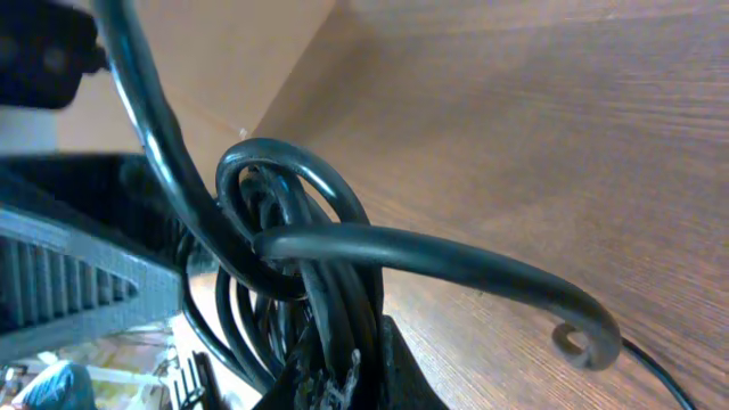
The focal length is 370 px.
Along the camera's viewing axis, the point at (711, 342) is 20.3 cm out.
The point at (89, 175) and the point at (698, 147) sit about 35.8 cm from each other.
A straight line from the point at (71, 83) to the point at (540, 195) would be 31.7 cm long.
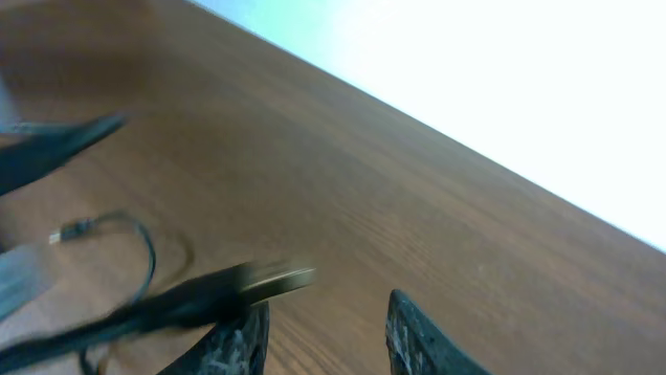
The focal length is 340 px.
Along the camera's viewing axis, the point at (208, 92) is 54.5 cm out.
The point at (290, 343) and the point at (352, 267) sit about 10.3 cm from each other.
A straight line from the point at (237, 205) to the point at (329, 66) would be 33.7 cm long.
